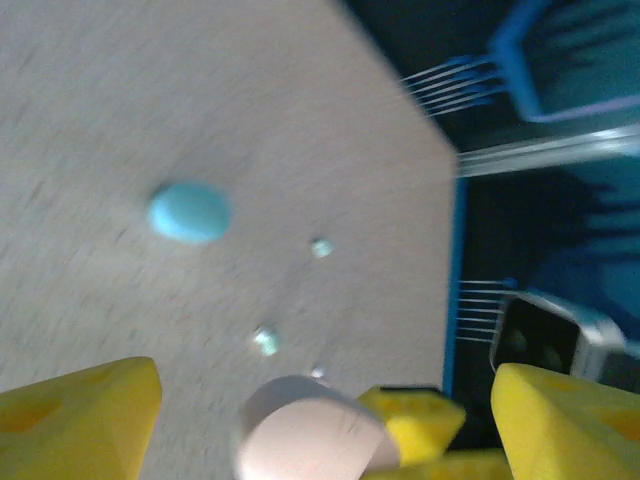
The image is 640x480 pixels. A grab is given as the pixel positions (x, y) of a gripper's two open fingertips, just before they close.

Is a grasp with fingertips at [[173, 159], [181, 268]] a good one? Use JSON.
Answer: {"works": true}

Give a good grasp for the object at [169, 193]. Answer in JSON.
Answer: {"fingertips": [[183, 254], [185, 175]]}

